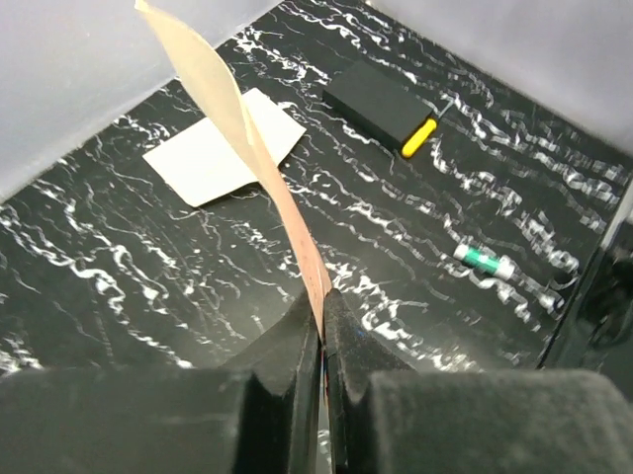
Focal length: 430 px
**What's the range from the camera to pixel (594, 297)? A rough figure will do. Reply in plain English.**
I'd say 58 centimetres.

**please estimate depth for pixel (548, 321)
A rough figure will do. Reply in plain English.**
Maybe 57 centimetres.

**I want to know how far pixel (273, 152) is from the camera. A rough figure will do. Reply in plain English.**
Estimated at 66 centimetres.

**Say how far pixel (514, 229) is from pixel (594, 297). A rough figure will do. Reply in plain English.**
~14 centimetres

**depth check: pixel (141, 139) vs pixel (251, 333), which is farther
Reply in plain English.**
Pixel (141, 139).

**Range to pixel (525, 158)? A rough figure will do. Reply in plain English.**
About 70 centimetres.

